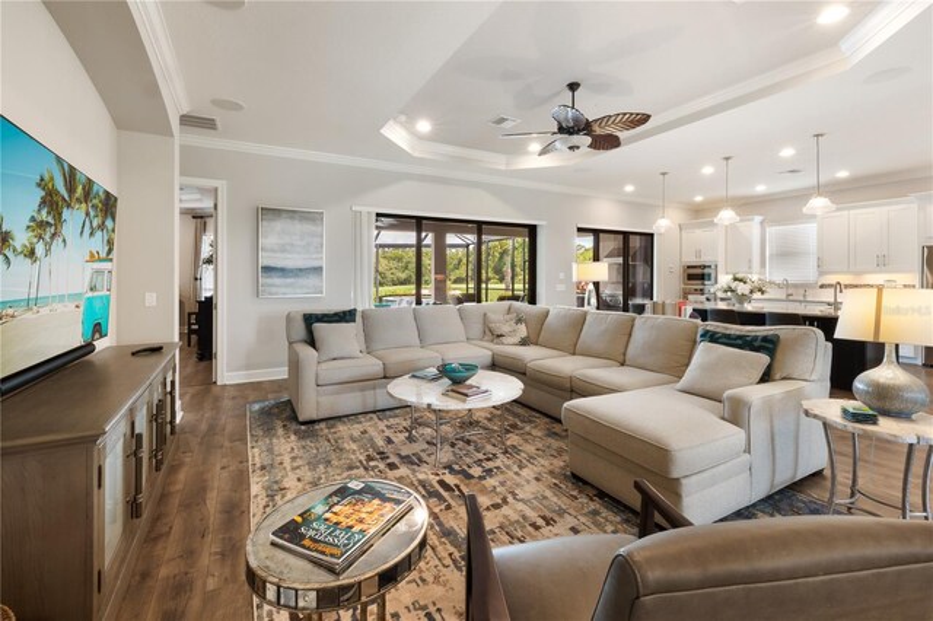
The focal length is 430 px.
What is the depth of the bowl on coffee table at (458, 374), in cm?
318.0
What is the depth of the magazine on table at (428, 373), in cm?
338.1
